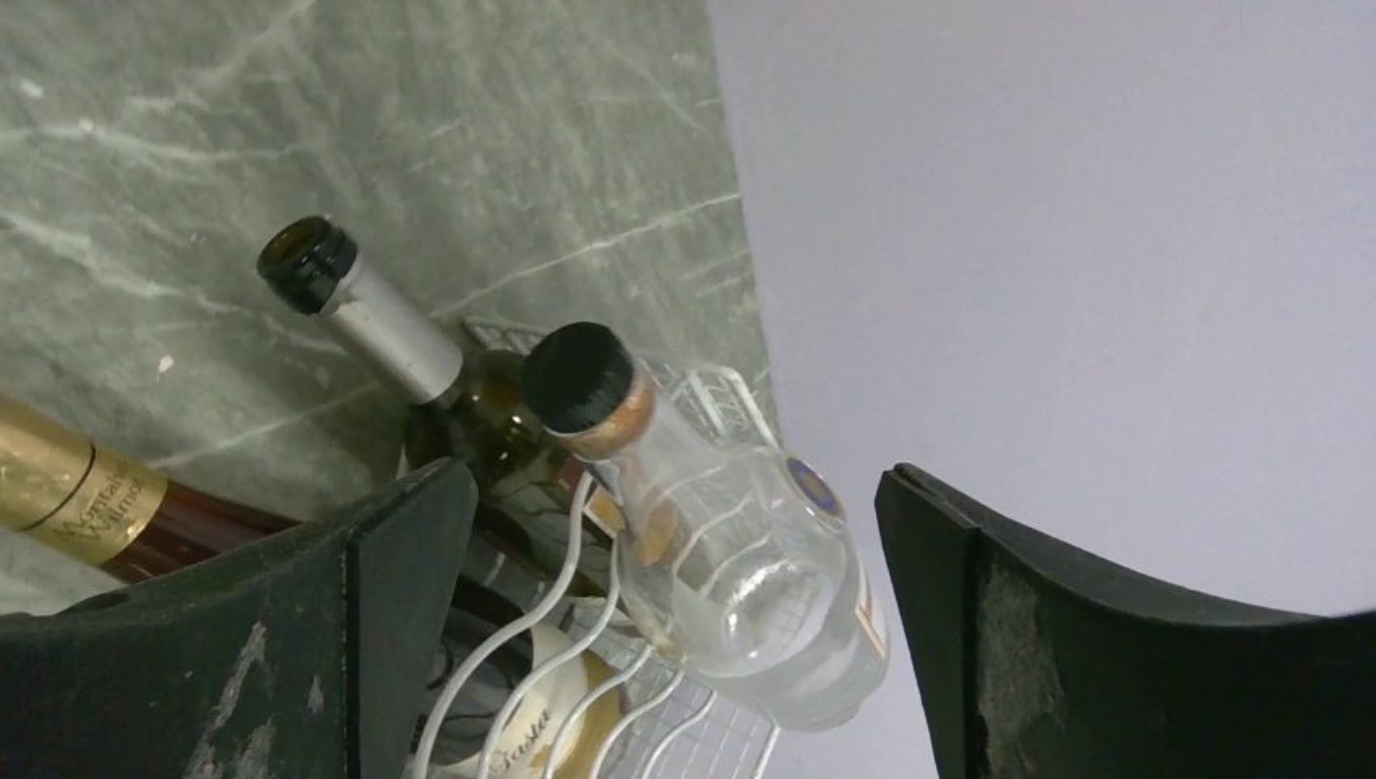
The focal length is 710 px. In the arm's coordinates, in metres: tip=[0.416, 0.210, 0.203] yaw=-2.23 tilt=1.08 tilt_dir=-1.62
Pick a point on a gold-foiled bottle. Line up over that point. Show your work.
Gold-foiled bottle: at (65, 489)
Going straight down, the gripper lands at: (233, 341)
Gap right in the picture ≈ -0.064 m
Gap up in the picture ≈ -0.018 m
Picture right, in the arm's axes = (cos(yaw), sin(yaw)) = (cos(-2.23), sin(-2.23)) = (-0.612, -0.790)
Picture up, in the arm's axes = (-sin(yaw), cos(yaw)) = (0.790, -0.612)
Move = gap right · picture right + gap up · picture up = -0.064 · (-0.612, -0.790) + (-0.018) · (0.790, -0.612) = (0.025, 0.062) m
Goal = tip + move = (0.416, 0.210) + (0.025, 0.062) = (0.441, 0.272) m
Length of the move = √(0.025² + 0.062²) = 0.067 m
Lined up before the move (within 0.02 m)? 0.067 ≥ 0.02, so no
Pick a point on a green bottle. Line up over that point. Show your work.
Green bottle: at (382, 317)
Going straight down, the gripper lands at: (233, 341)
Gap right in the picture ≈ 0.023 m
Gap up in the picture ≈ 0.011 m
Picture right, in the arm's axes = (cos(yaw), sin(yaw)) = (cos(-2.23), sin(-2.23)) = (-0.612, -0.790)
Picture up, in the arm's axes = (-sin(yaw), cos(yaw)) = (0.790, -0.612)
Move = gap right · picture right + gap up · picture up = 0.023 · (-0.612, -0.790) + 0.011 · (0.790, -0.612) = (-0.005, -0.025) m
Goal = tip + move = (0.416, 0.210) + (-0.005, -0.025) = (0.411, 0.185) m
Length of the move = √((-0.005)² + (-0.025)²) = 0.025 m
Lined up before the move (within 0.02 m)? 0.025 ≥ 0.02, so no
